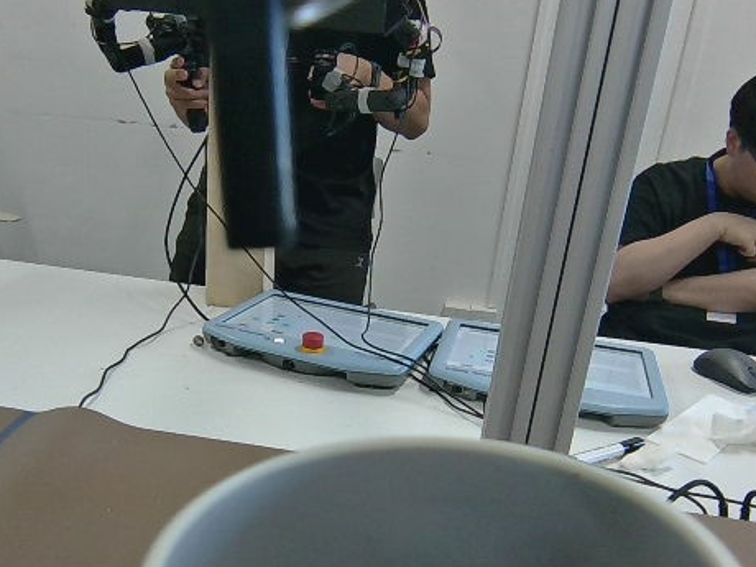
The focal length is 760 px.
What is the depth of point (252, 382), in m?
0.966
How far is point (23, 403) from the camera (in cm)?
86.8
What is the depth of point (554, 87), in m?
0.456
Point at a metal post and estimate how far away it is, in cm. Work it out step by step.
Pixel: (580, 198)
Opposite edges: (528, 191), (623, 210)
Span in pixels = √((623 − 528)² + (210 − 191)²) = 97 px
Actual span ≈ 6.0 cm
Depth = focal length × actual span / span in pixels = 760 × 6.0 / 97 = 47.0 cm
